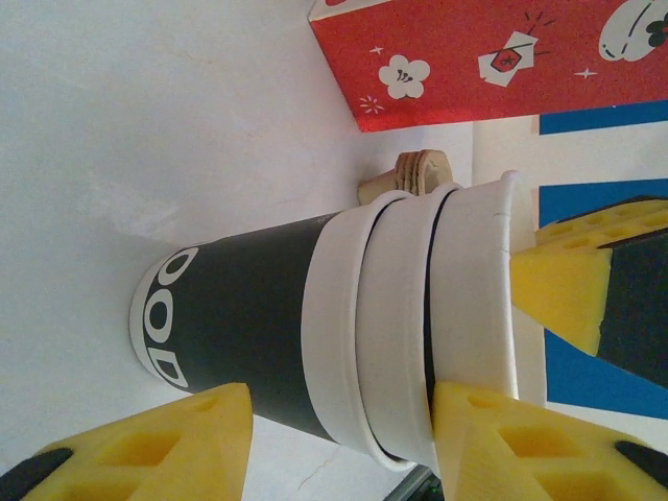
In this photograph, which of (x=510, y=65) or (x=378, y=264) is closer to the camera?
(x=378, y=264)

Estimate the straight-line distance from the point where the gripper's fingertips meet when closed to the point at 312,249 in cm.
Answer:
3.7

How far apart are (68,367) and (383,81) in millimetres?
269

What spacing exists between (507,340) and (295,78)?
0.238 m

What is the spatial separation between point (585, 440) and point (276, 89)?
9.46 inches

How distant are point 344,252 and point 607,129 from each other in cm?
90.9

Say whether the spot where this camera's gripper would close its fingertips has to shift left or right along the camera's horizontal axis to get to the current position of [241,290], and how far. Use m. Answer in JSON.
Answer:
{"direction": "left", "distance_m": 0.028}

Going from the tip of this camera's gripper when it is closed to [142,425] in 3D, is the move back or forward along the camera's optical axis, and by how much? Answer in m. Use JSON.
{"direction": "back", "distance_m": 0.022}

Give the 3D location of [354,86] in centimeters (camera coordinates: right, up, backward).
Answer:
(1.5, 12.7, -31.8)

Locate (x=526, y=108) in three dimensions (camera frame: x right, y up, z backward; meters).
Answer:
(0.141, 0.104, -0.298)

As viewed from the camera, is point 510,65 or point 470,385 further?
point 510,65

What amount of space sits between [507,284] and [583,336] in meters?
0.067

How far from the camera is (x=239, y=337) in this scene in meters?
0.114

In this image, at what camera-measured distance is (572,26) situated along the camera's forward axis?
244 millimetres

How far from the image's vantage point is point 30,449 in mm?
134

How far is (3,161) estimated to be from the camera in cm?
12.7

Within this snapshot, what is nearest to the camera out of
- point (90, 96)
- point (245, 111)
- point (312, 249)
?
point (312, 249)

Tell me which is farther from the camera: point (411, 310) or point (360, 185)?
point (360, 185)

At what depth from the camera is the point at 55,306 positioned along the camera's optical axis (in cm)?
14.0

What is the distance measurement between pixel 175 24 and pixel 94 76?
0.053 meters

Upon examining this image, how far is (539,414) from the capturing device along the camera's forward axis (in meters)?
0.072

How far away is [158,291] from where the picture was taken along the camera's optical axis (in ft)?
0.496

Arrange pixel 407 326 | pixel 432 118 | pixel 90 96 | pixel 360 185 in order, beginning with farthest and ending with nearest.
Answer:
pixel 360 185 → pixel 432 118 → pixel 90 96 → pixel 407 326

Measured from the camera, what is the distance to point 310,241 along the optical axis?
0.108m

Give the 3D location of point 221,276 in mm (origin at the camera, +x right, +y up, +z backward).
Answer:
(-35, -8, -128)

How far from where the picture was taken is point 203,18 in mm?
199

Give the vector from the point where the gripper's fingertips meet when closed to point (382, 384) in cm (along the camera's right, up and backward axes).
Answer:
(0.9, 0.6, 0.7)
